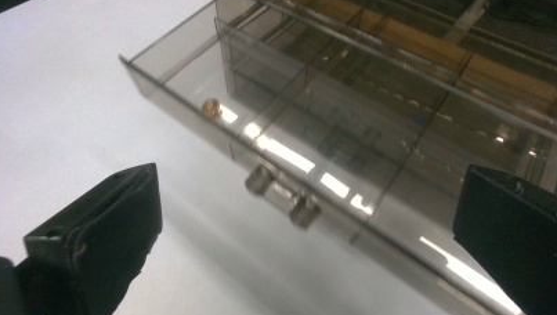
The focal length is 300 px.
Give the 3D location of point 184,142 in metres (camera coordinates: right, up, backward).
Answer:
(-0.078, 0.012, -0.247)

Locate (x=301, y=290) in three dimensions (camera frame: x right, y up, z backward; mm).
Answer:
(15, -85, -190)

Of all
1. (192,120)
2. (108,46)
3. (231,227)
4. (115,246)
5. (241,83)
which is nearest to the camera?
(115,246)

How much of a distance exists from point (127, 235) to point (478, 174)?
0.091 m

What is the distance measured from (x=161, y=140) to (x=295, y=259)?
0.474 feet

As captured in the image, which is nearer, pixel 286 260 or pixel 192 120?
pixel 192 120

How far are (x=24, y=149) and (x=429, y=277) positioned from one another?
0.974 ft

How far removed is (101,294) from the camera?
0.200ft

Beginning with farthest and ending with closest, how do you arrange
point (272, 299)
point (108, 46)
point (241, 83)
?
point (108, 46)
point (241, 83)
point (272, 299)

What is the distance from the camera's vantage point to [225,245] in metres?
0.204

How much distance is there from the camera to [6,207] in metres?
0.214

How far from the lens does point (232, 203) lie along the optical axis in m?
0.221

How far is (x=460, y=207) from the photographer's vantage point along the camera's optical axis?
0.286 ft

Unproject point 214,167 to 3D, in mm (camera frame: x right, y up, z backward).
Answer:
(-50, -8, -236)

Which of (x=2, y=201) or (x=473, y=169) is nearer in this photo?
(x=473, y=169)

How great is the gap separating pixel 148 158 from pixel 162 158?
0.011 metres

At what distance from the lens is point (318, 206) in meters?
0.126

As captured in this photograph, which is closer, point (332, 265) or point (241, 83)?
point (332, 265)

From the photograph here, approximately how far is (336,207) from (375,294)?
10.5cm

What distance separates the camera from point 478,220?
3.18 inches

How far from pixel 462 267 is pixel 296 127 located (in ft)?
0.496

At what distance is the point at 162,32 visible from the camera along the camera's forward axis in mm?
323

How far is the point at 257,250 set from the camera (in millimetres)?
203
